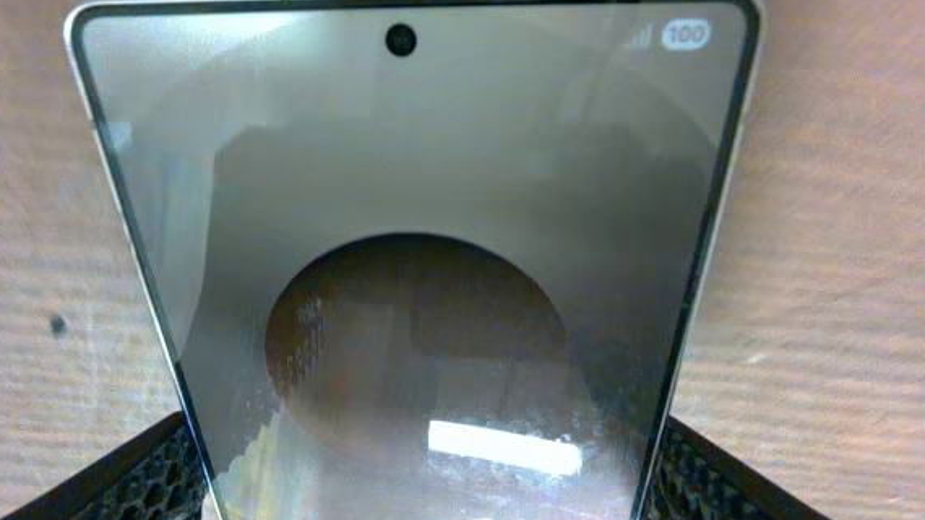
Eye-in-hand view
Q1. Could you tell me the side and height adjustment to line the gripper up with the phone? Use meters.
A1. Shift 0.001m left and 0.049m up.

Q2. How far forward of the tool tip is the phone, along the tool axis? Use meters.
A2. 0.010m or so.

